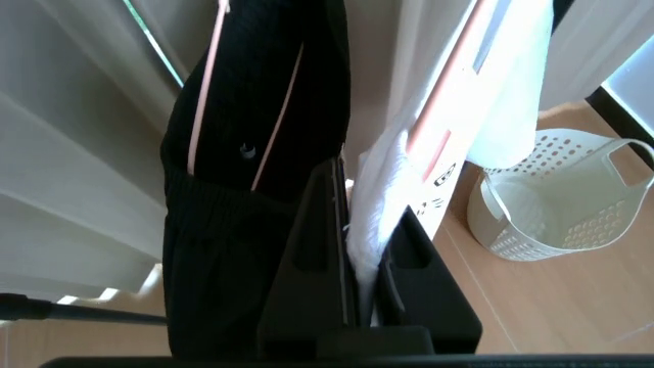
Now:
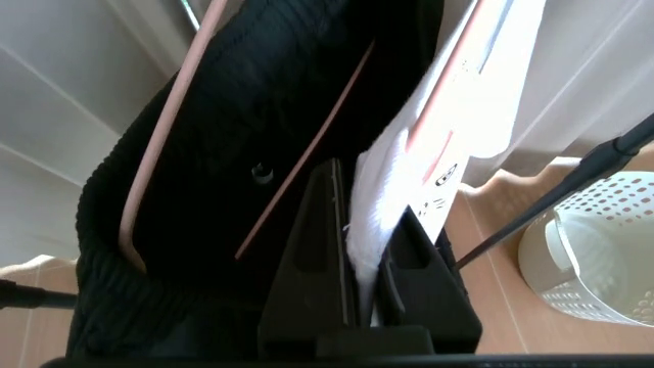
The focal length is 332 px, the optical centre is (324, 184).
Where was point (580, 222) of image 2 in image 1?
[512, 181]
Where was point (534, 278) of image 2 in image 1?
[482, 235]
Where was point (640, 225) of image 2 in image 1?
[556, 175]
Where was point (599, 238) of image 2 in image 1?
[528, 193]
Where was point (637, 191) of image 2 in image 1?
[547, 147]
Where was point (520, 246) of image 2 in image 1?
[467, 211]
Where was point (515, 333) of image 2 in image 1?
[475, 286]
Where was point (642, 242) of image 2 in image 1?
[559, 189]
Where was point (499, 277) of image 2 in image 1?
[454, 241]
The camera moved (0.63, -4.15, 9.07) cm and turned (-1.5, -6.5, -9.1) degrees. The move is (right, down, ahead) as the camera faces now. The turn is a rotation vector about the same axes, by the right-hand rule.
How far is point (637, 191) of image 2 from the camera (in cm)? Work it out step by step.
Match in image 1: (547, 147)
Lens distortion: small
Corrected for the turn = (547, 147) rotated by (1.5, 6.5, 9.1) degrees = (611, 177)
Parallax in x = 611 - 637 = -26 px
Pixels from centre = 611 - 324 = 287 px
Depth = (focal length · move right - pixels from centre · move ahead) / parallax = (332 · 0.63 - 287 · 9.07) / (-26) = (209.16 - 2603.09) / (-26) = -2393.93 / (-26) = 92.1 cm
